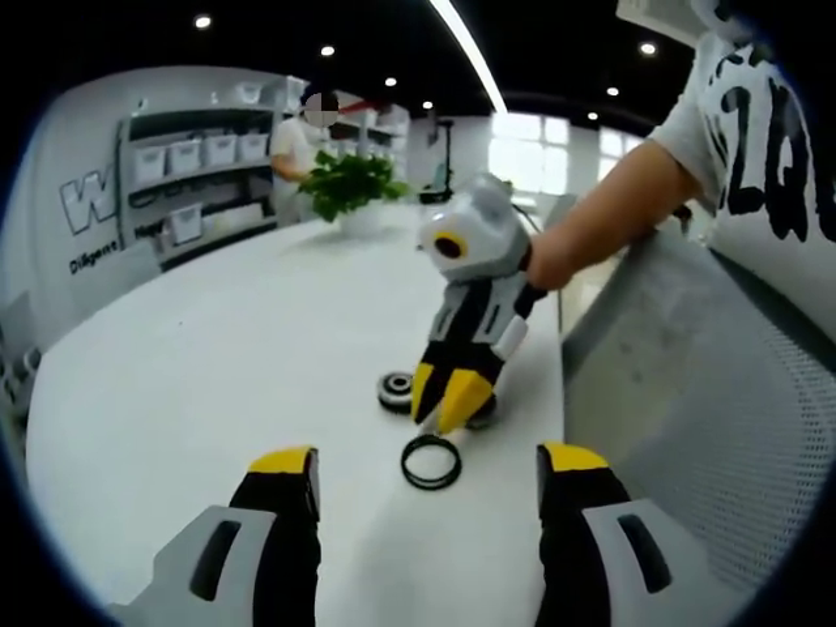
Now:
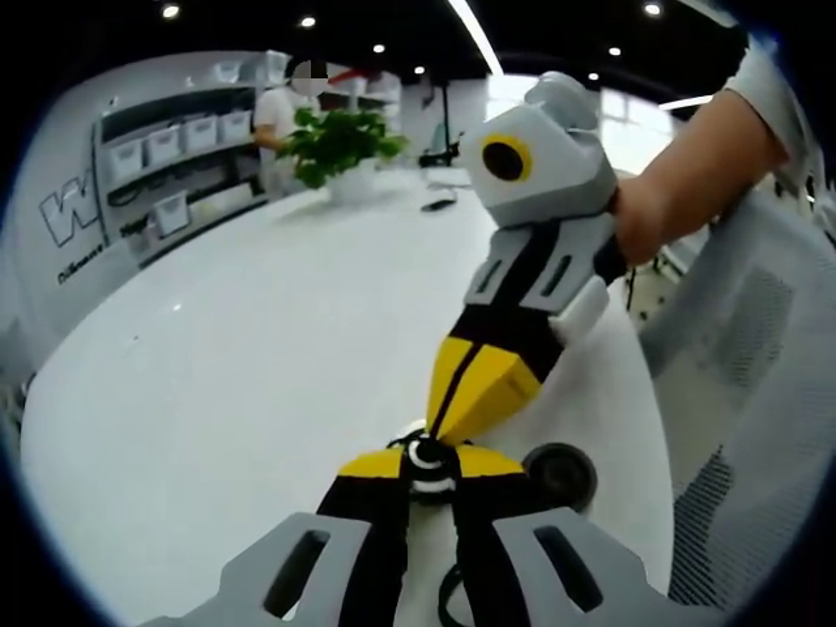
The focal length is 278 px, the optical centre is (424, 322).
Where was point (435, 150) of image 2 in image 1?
[435, 188]
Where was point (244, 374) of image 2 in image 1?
[287, 350]
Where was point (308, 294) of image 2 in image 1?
[329, 306]
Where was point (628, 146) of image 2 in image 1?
hidden
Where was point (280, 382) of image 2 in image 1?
[313, 354]
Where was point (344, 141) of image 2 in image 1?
[356, 183]
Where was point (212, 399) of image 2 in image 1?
[263, 363]
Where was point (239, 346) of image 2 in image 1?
[280, 334]
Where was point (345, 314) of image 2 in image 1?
[356, 319]
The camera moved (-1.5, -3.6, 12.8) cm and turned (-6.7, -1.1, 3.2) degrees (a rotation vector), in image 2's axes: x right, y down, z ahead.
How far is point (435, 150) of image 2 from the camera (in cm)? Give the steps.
In image 1: (435, 188)
Lens distortion: too large to triangulate
Estimated depth ≈ 179.1 cm
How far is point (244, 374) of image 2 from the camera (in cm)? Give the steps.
In image 1: (287, 350)
Lens distortion: too large to triangulate
Estimated depth ≈ 19.3 cm
